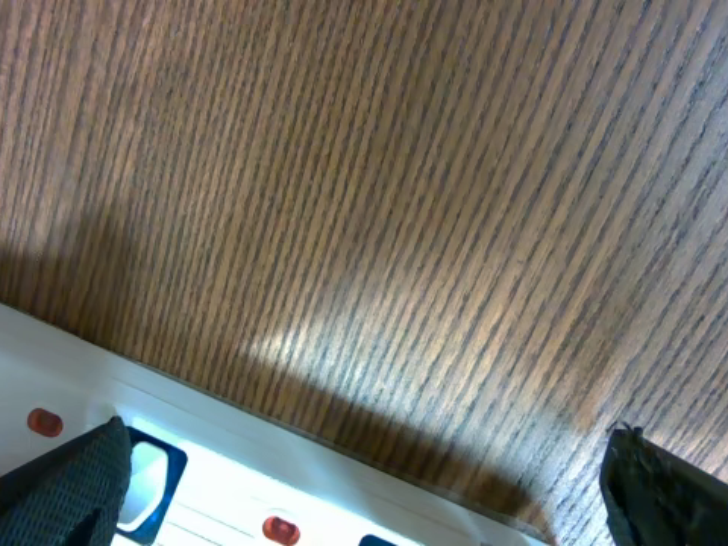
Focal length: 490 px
In the approach direction, what's the distance between the fingertips and the small red light at column 46, row 423?

0.7 centimeters.

Gripper needs to go left or right to reach the small red light at column 46, row 423?
A. left
B. right

A

